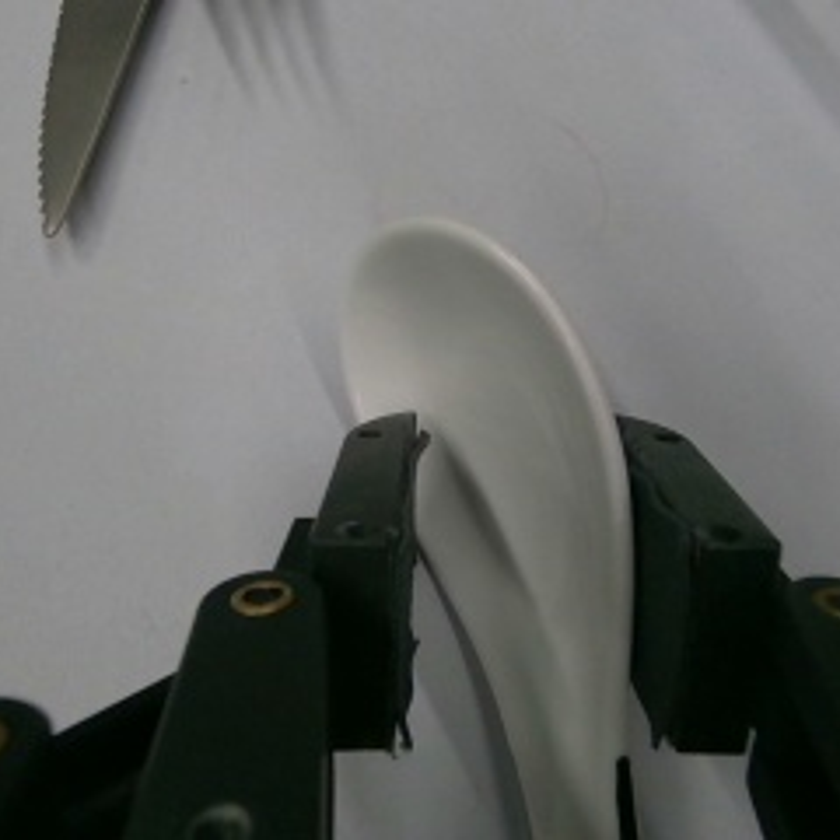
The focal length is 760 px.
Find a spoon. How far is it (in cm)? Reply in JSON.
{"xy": [516, 456], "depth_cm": 9.2}
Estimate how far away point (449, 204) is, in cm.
12.7
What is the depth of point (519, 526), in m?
0.091
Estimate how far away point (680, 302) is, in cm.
12.1
